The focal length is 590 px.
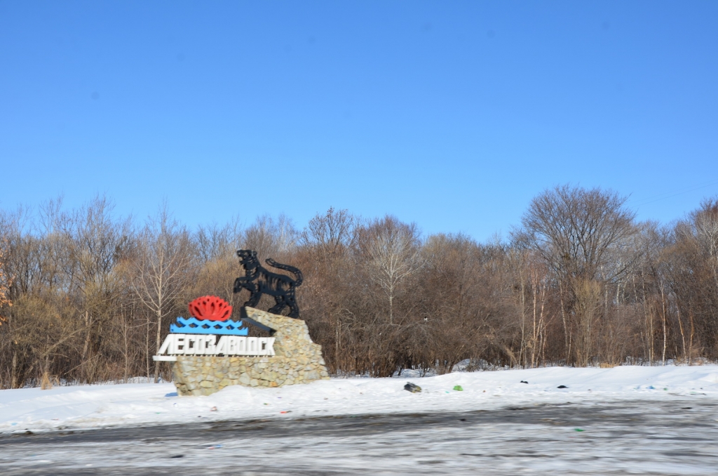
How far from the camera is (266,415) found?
12844 millimetres

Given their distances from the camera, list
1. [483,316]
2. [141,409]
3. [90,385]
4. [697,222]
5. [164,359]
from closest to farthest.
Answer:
1. [141,409]
2. [164,359]
3. [90,385]
4. [483,316]
5. [697,222]

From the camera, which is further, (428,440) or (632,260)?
(632,260)

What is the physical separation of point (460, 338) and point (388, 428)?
2146 cm

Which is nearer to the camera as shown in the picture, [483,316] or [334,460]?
[334,460]

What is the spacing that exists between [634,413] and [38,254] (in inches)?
1275

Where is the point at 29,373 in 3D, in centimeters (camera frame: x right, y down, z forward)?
(-1641, 675, 2942)

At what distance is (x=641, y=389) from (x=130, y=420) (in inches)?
520

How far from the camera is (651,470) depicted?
5480mm

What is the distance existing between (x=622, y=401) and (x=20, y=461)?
473 inches

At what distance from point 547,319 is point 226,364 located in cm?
2332

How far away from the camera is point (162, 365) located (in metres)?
31.6

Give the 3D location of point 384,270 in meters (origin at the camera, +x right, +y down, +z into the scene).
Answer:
(1.52, 1.93, 35.06)

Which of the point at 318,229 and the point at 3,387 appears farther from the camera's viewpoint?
the point at 318,229

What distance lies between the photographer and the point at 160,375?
30266 mm

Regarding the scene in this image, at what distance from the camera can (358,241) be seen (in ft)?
142

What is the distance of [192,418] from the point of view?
1270 centimetres

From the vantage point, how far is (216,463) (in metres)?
6.57

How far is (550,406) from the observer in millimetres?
12734

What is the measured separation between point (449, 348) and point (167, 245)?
17559 millimetres

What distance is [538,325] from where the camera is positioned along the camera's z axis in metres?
33.9

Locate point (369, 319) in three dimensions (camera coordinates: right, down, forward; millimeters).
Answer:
(575, 4581, 33469)

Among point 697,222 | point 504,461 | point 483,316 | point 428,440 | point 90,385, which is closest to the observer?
point 504,461
